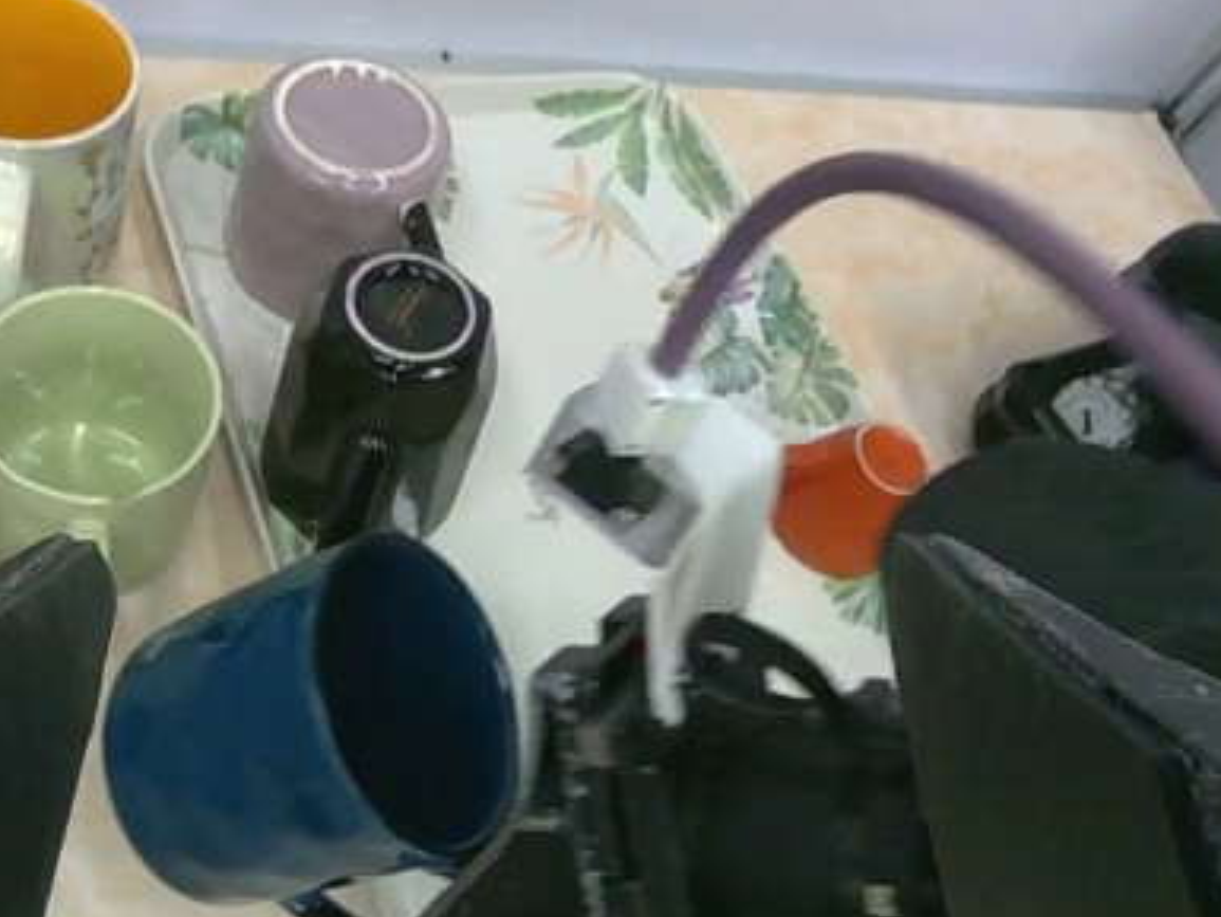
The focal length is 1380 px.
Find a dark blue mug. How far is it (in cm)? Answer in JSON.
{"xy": [309, 734], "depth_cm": 32.6}
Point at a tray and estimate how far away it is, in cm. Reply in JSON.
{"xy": [588, 201], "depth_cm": 70.8}
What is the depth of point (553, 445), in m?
0.316
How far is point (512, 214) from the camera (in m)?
0.688
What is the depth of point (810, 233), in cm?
75.5
